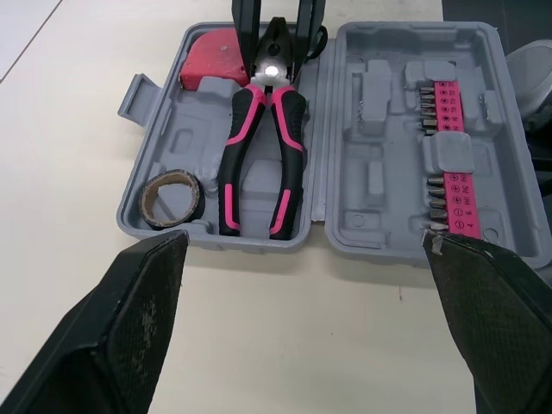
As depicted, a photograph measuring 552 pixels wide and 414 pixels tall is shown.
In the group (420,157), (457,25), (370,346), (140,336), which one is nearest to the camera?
(140,336)

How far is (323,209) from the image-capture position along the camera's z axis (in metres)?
0.200

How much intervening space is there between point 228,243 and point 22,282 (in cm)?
14.1

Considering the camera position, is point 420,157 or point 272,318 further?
point 420,157

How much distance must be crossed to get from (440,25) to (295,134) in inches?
6.07

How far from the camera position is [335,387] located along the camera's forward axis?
6.80 inches

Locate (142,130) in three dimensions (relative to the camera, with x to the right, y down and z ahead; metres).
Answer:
(-0.104, -0.060, 0.264)

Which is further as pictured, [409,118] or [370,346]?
[409,118]

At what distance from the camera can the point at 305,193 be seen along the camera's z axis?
211 millimetres

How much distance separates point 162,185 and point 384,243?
0.146m

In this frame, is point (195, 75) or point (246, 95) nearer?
point (246, 95)

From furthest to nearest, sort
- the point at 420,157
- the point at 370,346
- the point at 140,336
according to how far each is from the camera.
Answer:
the point at 420,157, the point at 370,346, the point at 140,336

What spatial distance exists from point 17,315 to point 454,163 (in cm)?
28.3

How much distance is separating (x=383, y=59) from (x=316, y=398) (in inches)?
9.52

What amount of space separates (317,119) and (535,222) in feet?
0.465

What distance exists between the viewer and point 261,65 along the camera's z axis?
0.745ft

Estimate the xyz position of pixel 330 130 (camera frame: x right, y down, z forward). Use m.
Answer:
(0.036, -0.051, 0.226)

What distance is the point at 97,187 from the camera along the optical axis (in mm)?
244

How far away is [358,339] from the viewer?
7.12 inches

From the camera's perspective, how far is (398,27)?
10.29 inches

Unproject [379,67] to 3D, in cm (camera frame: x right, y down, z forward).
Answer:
(7.6, -10.2, 24.8)

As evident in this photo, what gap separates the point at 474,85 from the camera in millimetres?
241

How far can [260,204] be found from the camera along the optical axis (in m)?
0.215
